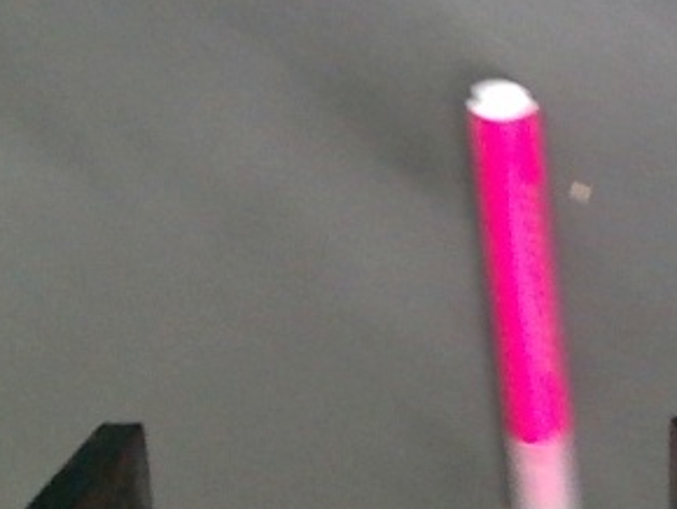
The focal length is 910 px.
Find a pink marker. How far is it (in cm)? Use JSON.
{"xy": [500, 106], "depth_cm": 22.2}
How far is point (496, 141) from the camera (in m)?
0.222
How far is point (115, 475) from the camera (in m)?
0.137
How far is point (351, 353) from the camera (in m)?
0.260
